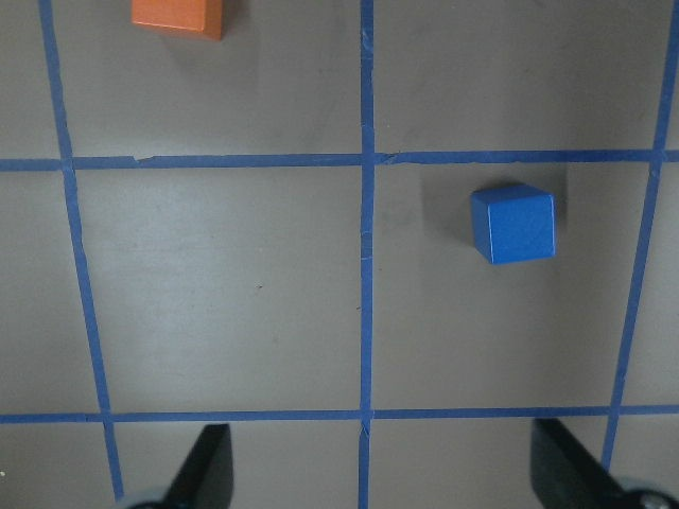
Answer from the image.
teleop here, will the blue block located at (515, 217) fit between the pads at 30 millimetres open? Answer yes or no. no
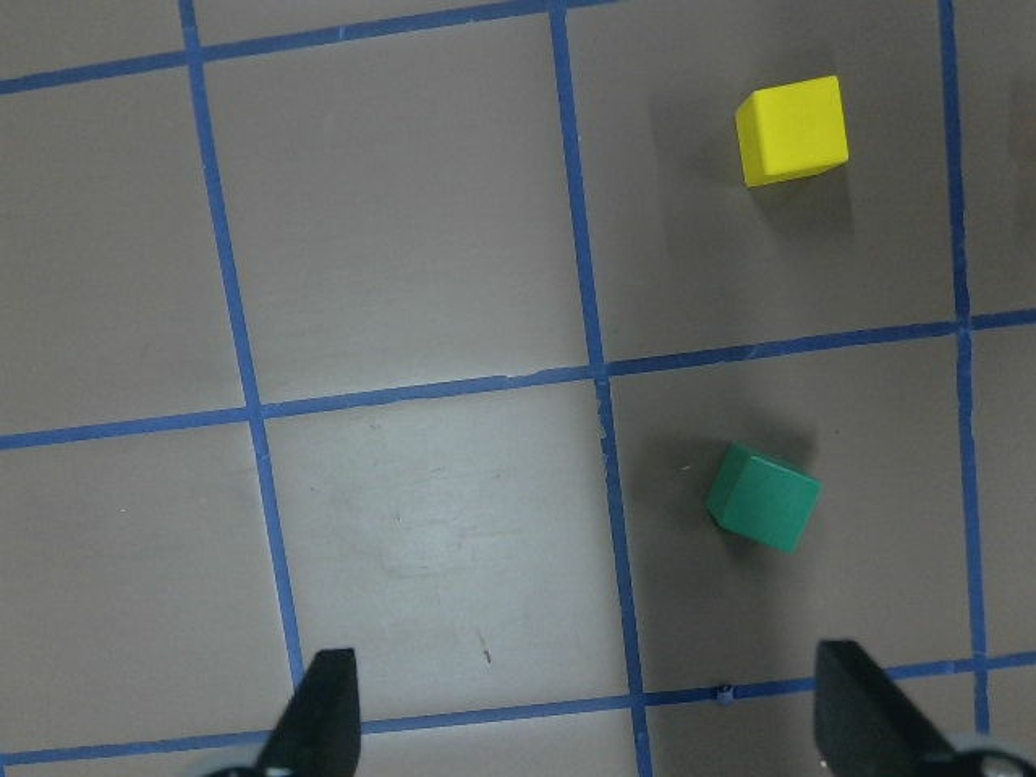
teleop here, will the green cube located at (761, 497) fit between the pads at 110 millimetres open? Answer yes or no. yes
